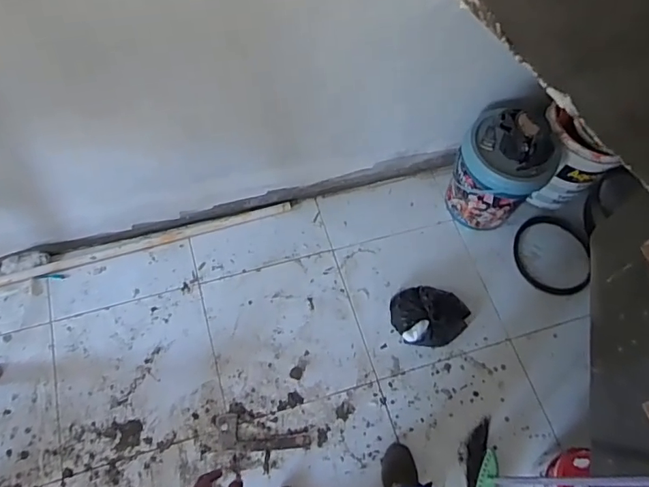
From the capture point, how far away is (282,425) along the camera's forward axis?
1.64 metres

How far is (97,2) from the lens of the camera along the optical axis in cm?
130.7

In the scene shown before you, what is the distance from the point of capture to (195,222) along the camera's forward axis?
191.0cm

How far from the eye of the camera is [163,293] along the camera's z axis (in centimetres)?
182.6

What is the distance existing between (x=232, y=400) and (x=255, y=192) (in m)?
0.77

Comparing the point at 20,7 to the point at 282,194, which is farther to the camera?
the point at 282,194

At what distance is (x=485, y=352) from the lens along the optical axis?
71.04 inches

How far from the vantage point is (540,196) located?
2.03 metres

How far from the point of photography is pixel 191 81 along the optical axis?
62.70 inches

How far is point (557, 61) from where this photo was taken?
381 mm

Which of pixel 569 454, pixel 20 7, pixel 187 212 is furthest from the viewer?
pixel 187 212

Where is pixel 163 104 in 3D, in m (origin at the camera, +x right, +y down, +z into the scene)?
(-0.517, -0.446, 1.578)

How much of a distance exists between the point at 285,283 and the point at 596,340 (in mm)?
1066

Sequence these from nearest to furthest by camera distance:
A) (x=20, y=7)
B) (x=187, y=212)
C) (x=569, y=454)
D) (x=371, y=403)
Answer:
1. (x=20, y=7)
2. (x=569, y=454)
3. (x=371, y=403)
4. (x=187, y=212)

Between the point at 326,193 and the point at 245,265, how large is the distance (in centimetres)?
45.0

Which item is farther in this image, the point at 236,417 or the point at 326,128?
the point at 326,128

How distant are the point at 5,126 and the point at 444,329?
1545mm

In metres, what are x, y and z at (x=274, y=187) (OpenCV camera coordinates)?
(-0.196, -0.219, 1.913)

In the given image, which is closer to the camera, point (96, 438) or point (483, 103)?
point (96, 438)

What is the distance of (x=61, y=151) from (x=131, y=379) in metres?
0.78

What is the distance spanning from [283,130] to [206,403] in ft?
3.26

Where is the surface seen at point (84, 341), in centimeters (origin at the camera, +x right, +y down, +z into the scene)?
(-84.9, 34.6, 173.7)

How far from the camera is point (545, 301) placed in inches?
75.05
